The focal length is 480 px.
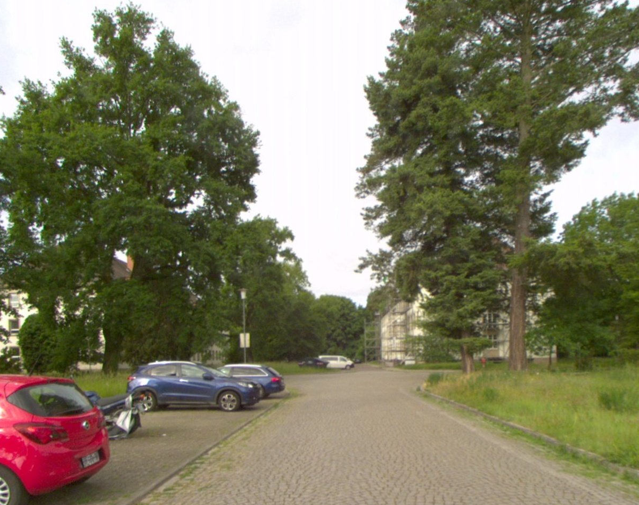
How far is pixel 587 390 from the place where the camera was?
45.3ft

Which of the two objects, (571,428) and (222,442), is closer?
(571,428)

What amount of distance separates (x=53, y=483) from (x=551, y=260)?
23384mm

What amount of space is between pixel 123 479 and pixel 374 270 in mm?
27765

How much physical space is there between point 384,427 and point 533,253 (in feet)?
48.9

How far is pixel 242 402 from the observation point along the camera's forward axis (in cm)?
1454

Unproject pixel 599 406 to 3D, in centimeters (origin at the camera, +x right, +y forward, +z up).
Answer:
(684, 1097, -368)

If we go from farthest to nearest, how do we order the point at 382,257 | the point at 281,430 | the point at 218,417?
the point at 382,257 → the point at 218,417 → the point at 281,430

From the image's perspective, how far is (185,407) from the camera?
14.6m

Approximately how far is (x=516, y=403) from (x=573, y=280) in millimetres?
13550

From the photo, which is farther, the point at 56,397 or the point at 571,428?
the point at 571,428

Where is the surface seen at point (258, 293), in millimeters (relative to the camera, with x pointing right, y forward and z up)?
(-8471, 70155, -6020)

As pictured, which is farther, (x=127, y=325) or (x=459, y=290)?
(x=127, y=325)

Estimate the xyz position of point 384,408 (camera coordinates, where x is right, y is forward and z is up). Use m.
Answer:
(2.10, 14.60, -4.89)

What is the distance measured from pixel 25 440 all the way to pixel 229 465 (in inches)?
134

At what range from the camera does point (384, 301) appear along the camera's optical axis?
3022 cm

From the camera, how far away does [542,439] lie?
27.7 ft

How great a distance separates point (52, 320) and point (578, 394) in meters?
37.3

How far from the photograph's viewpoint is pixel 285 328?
7193cm

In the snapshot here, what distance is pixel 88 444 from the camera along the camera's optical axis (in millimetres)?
5627

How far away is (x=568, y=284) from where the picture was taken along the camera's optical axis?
2426cm

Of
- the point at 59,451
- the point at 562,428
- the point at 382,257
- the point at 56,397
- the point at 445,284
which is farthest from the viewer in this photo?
the point at 382,257

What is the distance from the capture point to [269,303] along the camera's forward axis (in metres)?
72.9
